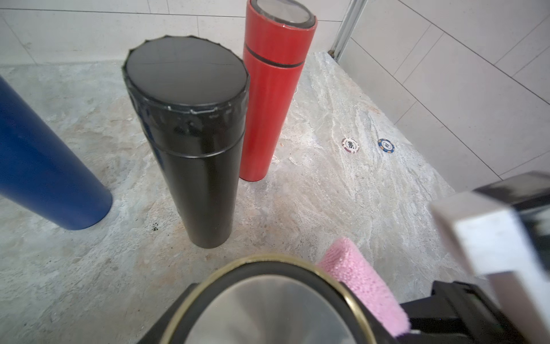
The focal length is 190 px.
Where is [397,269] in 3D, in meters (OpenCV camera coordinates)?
(0.206, 0.133, 0.304)

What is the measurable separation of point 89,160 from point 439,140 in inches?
28.51

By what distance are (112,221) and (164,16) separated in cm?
41.9

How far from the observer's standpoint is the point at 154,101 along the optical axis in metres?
0.085

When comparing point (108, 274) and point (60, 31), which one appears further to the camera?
point (60, 31)

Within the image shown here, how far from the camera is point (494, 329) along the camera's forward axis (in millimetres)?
104

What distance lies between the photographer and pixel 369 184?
0.382 meters

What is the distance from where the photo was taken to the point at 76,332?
200 millimetres

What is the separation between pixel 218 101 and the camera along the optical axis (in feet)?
0.300

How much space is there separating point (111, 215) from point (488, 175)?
2.330 ft

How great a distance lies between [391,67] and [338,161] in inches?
13.82

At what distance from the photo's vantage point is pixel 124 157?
308mm

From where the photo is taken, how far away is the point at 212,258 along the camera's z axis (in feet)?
0.852

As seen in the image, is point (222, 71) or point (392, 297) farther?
point (392, 297)

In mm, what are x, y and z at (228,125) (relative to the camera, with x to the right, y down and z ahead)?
(-21, -27, 102)

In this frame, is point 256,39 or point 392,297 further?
point 256,39

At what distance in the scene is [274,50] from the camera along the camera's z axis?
166mm

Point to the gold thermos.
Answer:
(267, 309)

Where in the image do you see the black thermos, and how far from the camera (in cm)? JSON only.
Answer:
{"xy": [196, 166], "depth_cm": 11.5}
